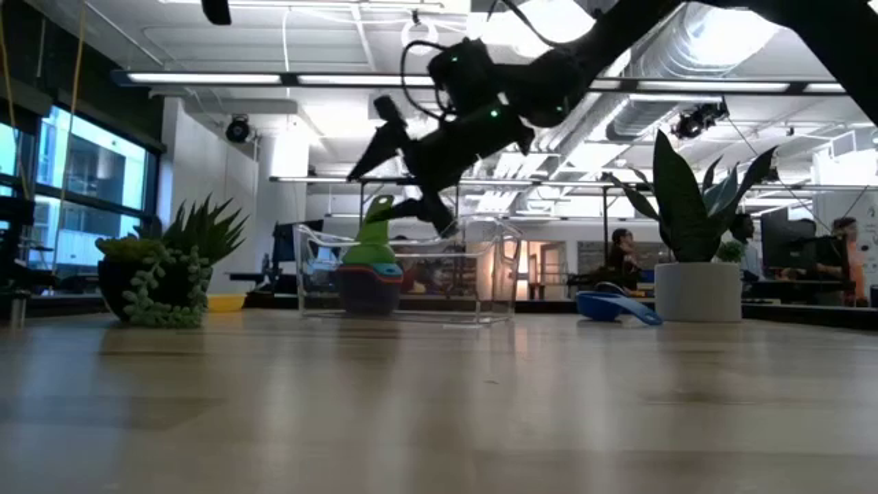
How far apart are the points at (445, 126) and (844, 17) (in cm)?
38.0
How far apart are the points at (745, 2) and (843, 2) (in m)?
0.090
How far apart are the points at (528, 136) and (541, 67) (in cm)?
7.2
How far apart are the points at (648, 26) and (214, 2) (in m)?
0.448
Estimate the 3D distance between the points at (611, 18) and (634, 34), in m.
0.030
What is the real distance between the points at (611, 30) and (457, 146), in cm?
20.0
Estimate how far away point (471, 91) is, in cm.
51.6
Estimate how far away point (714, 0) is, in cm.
48.4
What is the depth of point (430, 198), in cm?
53.9
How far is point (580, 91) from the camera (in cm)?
49.3
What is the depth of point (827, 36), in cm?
41.2
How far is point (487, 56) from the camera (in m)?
0.526
